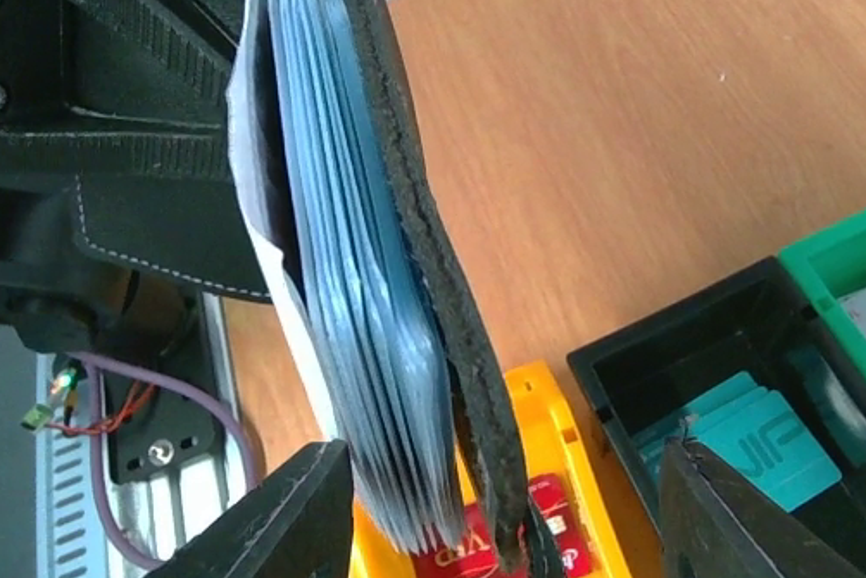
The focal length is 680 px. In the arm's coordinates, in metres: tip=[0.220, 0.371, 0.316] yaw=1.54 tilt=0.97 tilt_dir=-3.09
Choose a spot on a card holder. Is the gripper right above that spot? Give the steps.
Card holder: at (440, 294)
Spot straight below the gripper: (505, 476)
Error right in the picture ≈ -0.006 m
Error up in the picture ≈ 0.019 m
Picture right, in the arm's axes = (cos(yaw), sin(yaw)) = (cos(1.54), sin(1.54)) = (0.031, 1.000)
Picture up, in the arm's axes = (-sin(yaw), cos(yaw)) = (-1.000, 0.031)
Move = error right * picture right + error up * picture up = -0.006 * (0.031, 1.000) + 0.019 * (-1.000, 0.031) = (-0.019, -0.005) m
New position = tip + move = (0.220, 0.371) + (-0.019, -0.005) = (0.201, 0.366) m
Distance to move = sqrt((-0.019)^2 + (-0.005)^2) = 0.01965 m
Lined up (within 0.02 m)? 0.01965 < 0.02, so yes
